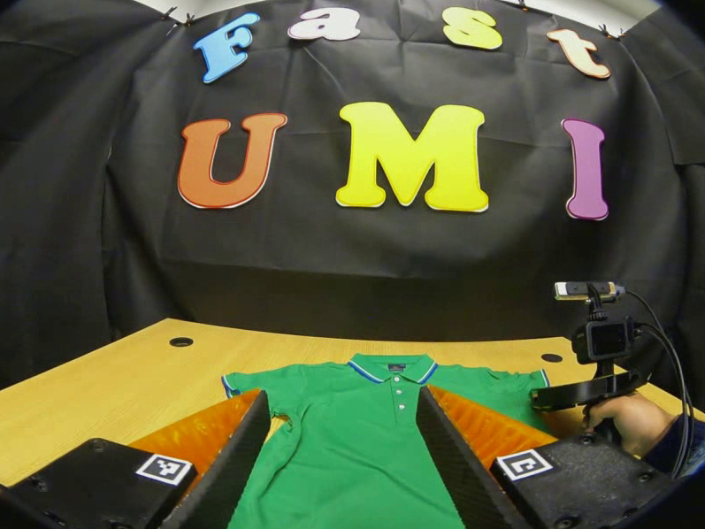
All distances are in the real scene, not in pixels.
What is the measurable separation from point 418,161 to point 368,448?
1.945 ft

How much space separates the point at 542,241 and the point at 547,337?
0.984ft

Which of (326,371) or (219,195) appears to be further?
(219,195)

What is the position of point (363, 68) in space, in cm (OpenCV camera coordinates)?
(3.2, -55.3, 54.7)

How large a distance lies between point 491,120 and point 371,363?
0.667 meters

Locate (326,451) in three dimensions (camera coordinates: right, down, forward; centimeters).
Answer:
(-2.7, 23.3, 24.8)

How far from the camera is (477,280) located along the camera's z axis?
0.603m

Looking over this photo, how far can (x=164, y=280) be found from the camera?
646 mm

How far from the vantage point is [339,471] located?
216 mm

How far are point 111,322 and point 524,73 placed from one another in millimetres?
1522

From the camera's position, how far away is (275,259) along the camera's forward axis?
611 millimetres

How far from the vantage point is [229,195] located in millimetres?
605

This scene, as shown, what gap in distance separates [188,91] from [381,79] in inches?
21.41

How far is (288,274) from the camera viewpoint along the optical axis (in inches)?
24.50

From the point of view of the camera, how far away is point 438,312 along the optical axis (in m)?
0.617

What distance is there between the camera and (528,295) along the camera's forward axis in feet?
1.975

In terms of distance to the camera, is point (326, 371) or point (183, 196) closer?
point (326, 371)

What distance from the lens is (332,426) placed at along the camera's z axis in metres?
0.295

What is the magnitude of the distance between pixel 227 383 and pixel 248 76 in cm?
81.6

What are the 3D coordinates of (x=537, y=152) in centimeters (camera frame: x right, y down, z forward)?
(46.1, -31.3, 54.5)
